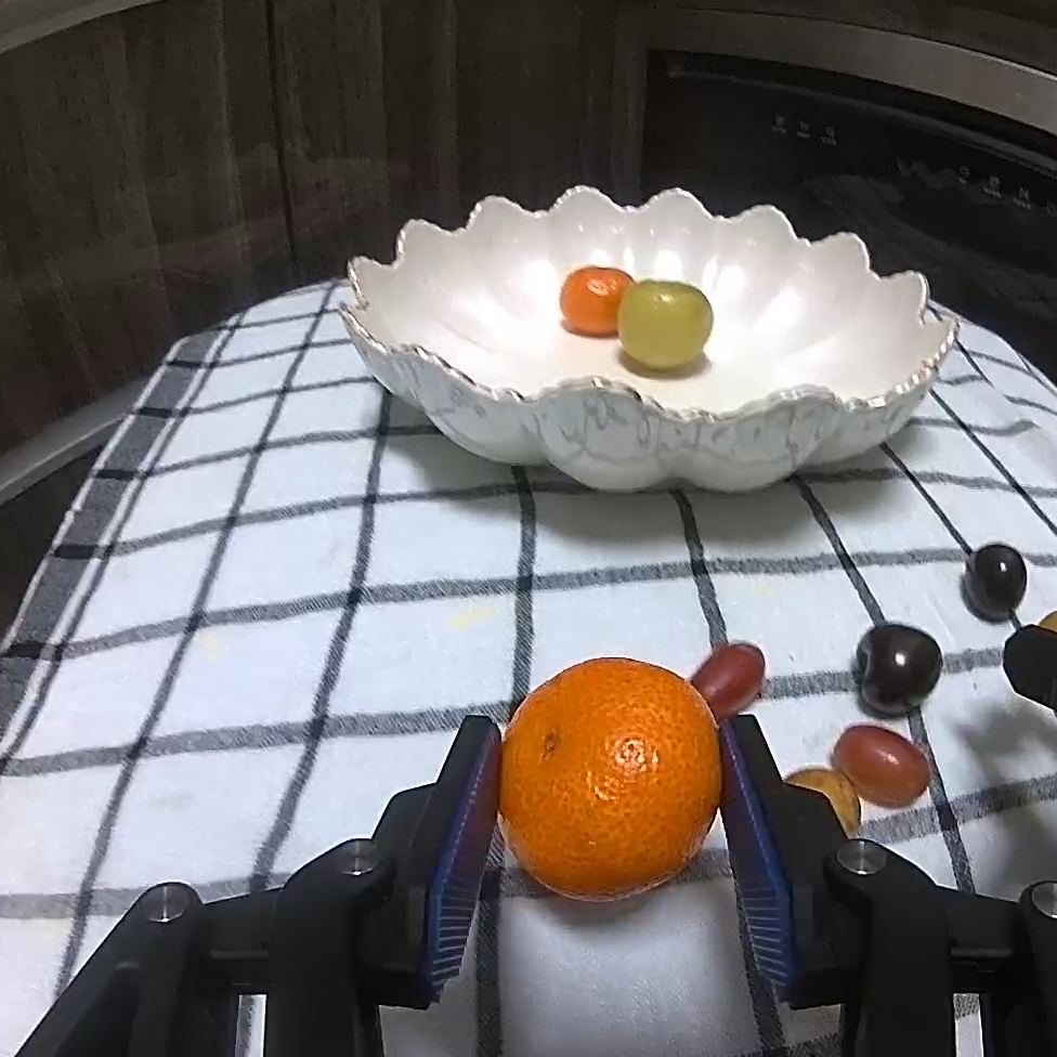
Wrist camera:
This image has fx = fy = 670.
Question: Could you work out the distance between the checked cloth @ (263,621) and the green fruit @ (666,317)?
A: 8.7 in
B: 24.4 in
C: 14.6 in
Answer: A

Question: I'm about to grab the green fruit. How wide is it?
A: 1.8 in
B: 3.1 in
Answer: A

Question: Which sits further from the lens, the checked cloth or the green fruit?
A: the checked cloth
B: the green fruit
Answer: B

